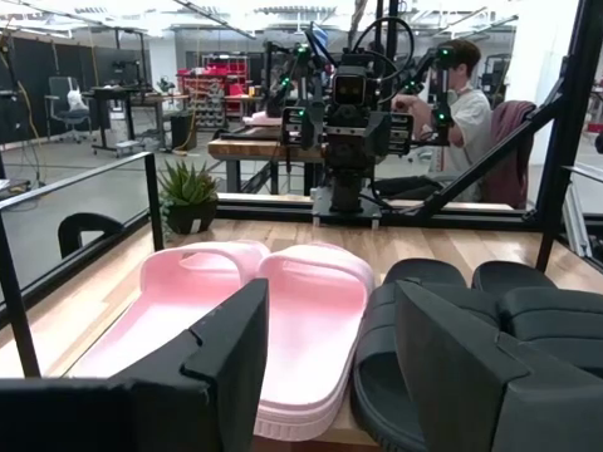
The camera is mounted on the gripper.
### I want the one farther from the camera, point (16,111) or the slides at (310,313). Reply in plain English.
Point (16,111) is farther.

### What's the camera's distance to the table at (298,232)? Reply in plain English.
I'd say 28.6 in.

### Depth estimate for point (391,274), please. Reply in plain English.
Close to 15.7 in.

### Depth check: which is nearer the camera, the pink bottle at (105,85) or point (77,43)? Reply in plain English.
I can't tell, because I don't see any pink bottle.

